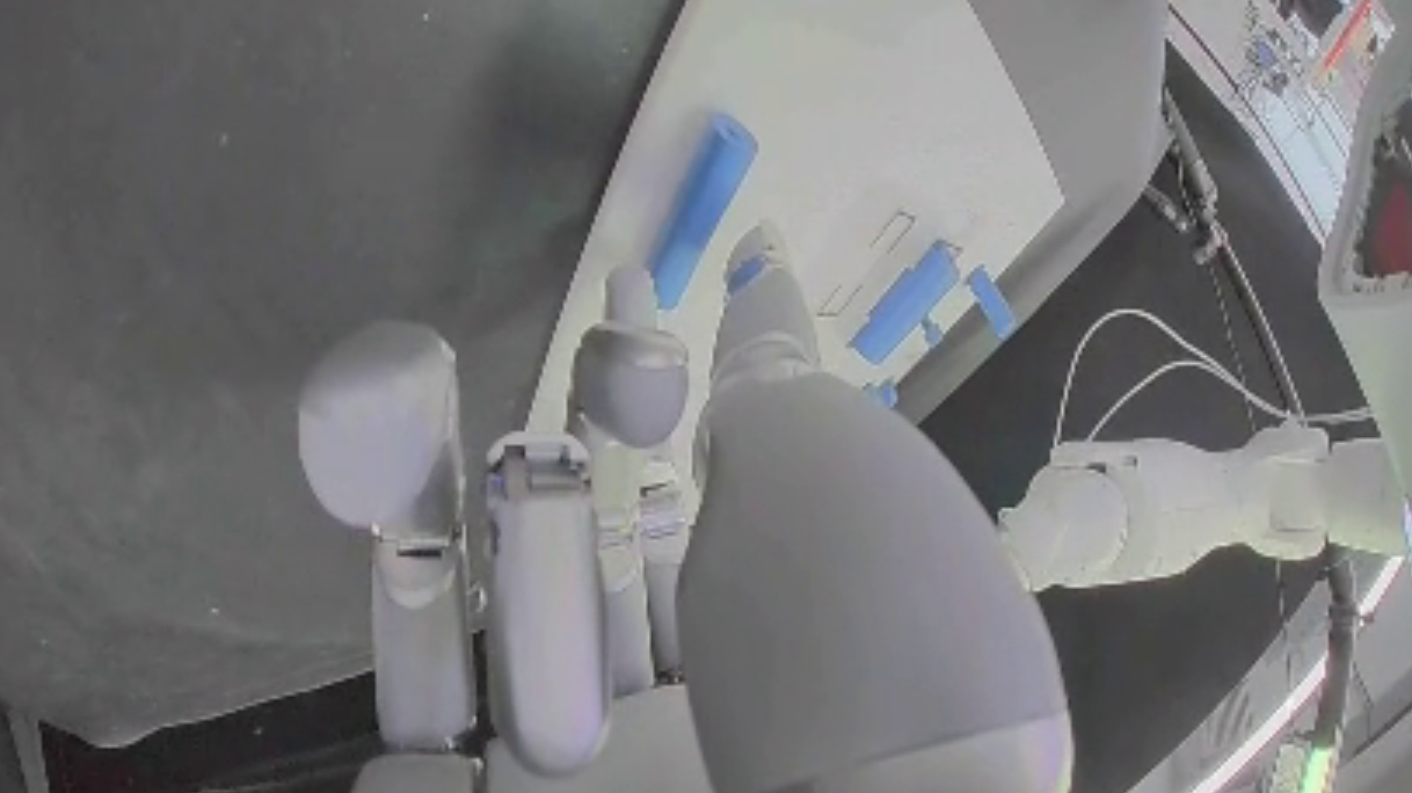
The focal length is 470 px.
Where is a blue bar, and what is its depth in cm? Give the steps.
Pixel: (926, 283)
Edges: (859, 352), (953, 258)
Size in pixels = √((953 - 859)² + (352 - 258)²) = 133 px
True size ≈ 6.1 cm
Distance from the camera = focal length · true size / size in pixels = 470 · 6.1 / 133 = 21.6 cm
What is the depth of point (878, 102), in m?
0.144
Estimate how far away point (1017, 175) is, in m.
0.243
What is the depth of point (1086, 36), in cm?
17.1
